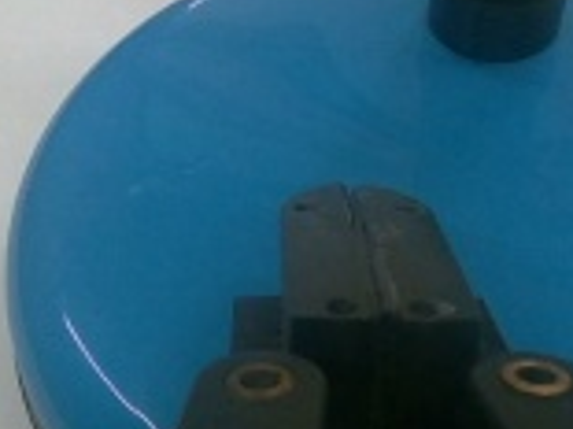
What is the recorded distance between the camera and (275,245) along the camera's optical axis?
0.410 ft

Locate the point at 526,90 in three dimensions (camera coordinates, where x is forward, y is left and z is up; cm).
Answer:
(14.4, -4.3, 2.2)

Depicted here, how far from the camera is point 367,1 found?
0.159 metres

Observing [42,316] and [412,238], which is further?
[42,316]

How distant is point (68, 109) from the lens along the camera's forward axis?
148mm

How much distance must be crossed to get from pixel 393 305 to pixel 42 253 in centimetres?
7.0

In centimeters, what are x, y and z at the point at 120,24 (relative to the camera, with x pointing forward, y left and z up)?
(20.2, 4.1, 4.7)

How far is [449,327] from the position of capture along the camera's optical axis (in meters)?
0.078

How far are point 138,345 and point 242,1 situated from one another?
7.7 cm

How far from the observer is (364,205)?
0.107 meters

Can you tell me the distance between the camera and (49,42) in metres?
0.199

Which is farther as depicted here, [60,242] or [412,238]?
[60,242]

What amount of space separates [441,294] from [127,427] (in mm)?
53

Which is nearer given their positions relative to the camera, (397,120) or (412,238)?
(412,238)

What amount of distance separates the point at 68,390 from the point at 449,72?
0.280ft

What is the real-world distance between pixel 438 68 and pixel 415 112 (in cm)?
1.2

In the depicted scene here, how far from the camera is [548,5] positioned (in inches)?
5.67

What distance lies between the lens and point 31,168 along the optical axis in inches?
5.61

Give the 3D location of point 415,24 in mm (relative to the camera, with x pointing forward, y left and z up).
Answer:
(155, -25, 36)

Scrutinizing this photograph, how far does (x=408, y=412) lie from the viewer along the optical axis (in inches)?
3.12

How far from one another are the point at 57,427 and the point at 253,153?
0.054 metres
